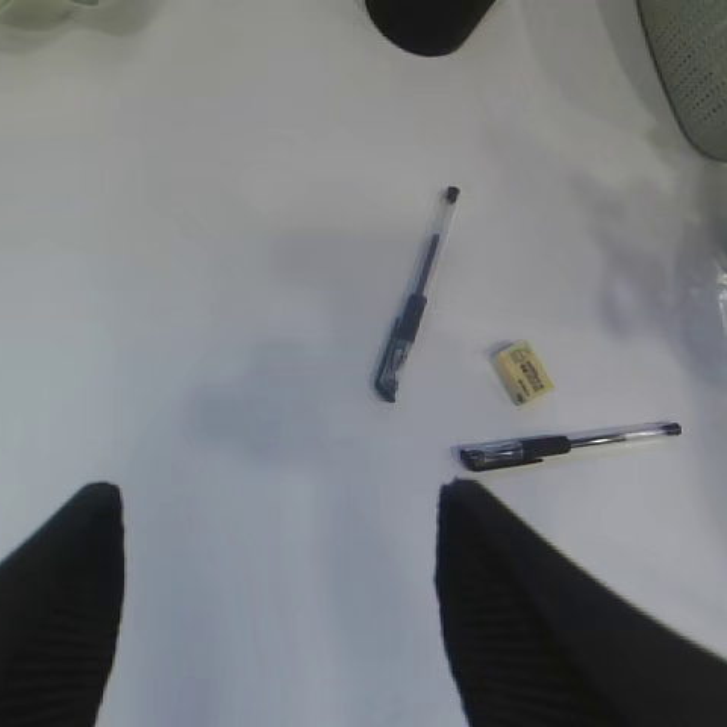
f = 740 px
If the eraser switched sides relative to the gripper, would it end up on the camera's left? -> yes
Is a rightward sweep from the image centre the one that risks meeting the eraser? -> yes
